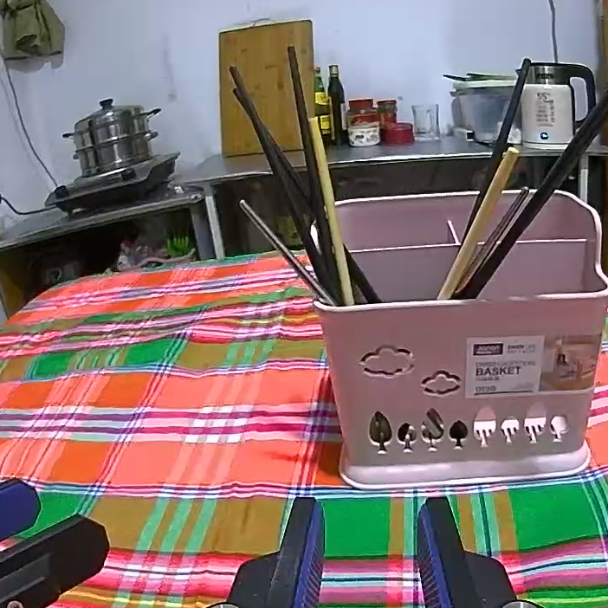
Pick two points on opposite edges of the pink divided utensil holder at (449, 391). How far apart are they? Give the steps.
True span ≈ 13.5 cm
Edges: (325, 347), (602, 331)
Span in the image = √((602 - 325)² + (347 - 331)²) = 277 px
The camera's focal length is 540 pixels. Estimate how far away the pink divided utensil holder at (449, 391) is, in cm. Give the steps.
Distance = focal length × true span / span in the image = 540 × 13.5 / 277 = 26.3 cm
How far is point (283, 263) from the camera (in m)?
0.65
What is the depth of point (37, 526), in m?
0.28
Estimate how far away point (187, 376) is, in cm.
41.6
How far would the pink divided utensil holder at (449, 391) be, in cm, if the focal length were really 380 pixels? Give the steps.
Distance = focal length × true span / span in the image = 380 × 13.5 / 277 = 18.5 cm
